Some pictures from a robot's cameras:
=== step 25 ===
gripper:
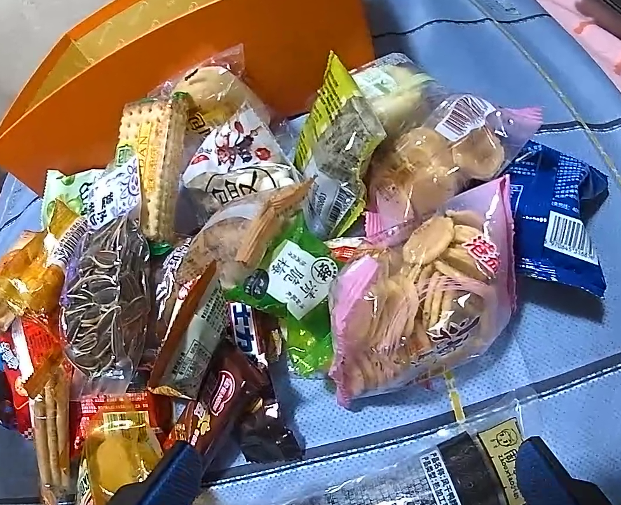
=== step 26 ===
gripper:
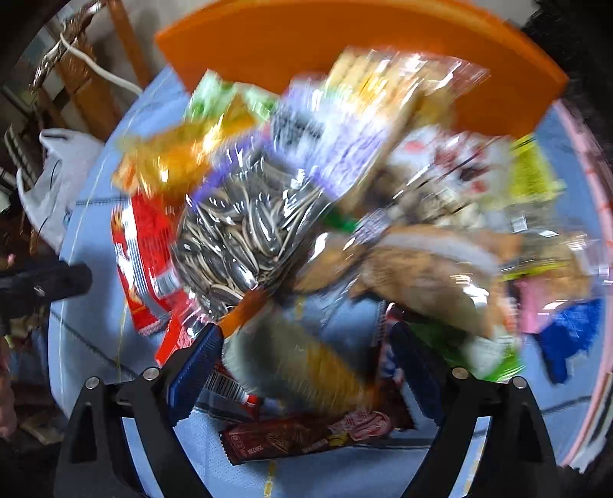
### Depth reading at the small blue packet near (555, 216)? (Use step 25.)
Depth: 0.150 m.

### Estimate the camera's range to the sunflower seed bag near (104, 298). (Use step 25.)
About 0.188 m.

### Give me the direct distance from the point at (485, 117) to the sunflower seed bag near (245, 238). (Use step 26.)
I'd say 0.184 m.

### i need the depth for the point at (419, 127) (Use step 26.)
Estimated at 0.098 m.

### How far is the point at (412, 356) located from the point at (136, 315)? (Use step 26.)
approx 0.165 m

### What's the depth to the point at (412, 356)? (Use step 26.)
The camera is 0.081 m from the point at (412, 356).

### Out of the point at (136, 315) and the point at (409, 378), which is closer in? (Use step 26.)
The point at (409, 378) is closest.

